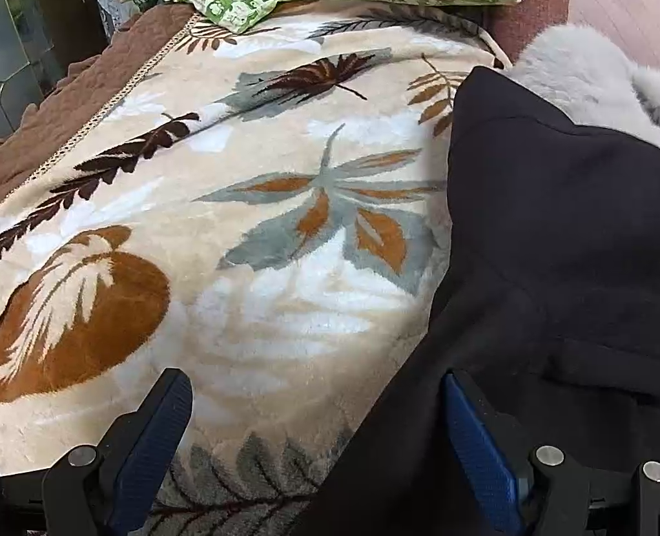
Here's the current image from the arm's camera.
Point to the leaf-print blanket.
(165, 238)

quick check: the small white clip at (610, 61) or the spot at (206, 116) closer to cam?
I'd need a view that shows the small white clip, and this one doesn't.

